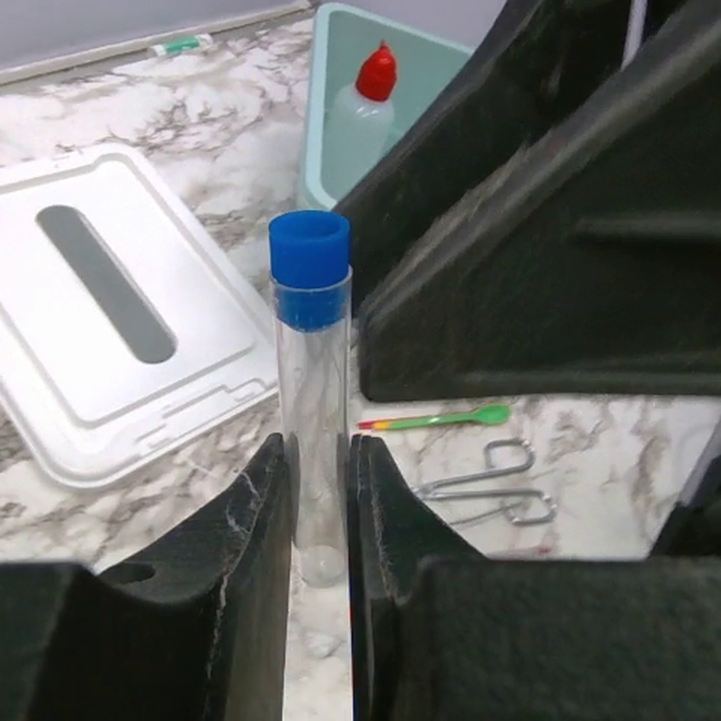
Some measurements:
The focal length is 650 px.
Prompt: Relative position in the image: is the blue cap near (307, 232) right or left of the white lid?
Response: right

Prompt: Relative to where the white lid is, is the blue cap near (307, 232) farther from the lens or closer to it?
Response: closer

